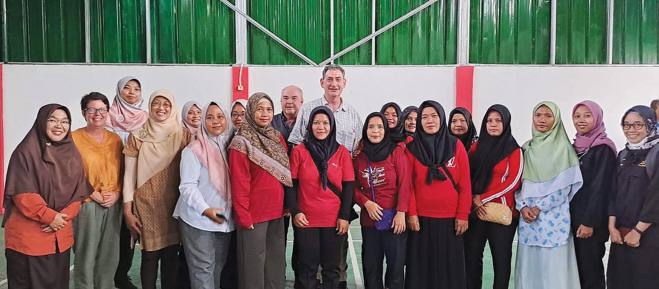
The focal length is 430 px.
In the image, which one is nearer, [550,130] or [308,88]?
[550,130]

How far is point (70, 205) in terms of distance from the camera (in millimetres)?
2670

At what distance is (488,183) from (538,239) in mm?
481

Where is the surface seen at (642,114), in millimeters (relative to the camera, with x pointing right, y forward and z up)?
(1959, 2689, 185)

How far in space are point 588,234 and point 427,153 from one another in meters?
1.16

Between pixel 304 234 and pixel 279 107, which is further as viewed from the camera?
pixel 279 107

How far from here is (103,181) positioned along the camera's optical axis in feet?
9.44

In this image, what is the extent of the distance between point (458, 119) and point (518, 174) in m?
0.80

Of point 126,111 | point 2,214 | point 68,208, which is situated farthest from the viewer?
point 2,214

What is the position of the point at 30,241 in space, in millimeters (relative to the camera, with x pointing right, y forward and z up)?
(-1763, 2533, -572)

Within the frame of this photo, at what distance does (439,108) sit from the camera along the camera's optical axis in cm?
293

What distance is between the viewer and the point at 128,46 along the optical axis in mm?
7121

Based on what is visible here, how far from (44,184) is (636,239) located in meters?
3.61

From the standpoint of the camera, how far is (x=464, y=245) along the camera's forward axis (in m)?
3.10

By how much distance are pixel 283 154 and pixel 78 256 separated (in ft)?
5.02

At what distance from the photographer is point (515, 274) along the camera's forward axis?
3.08 meters

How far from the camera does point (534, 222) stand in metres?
2.89

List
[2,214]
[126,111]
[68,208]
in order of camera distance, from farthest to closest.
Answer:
[2,214] > [126,111] > [68,208]

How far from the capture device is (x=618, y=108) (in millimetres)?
7043

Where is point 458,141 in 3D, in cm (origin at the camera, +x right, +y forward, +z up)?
(91, 301, 2)

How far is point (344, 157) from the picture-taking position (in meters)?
2.96

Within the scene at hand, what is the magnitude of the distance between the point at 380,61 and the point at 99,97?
5118mm
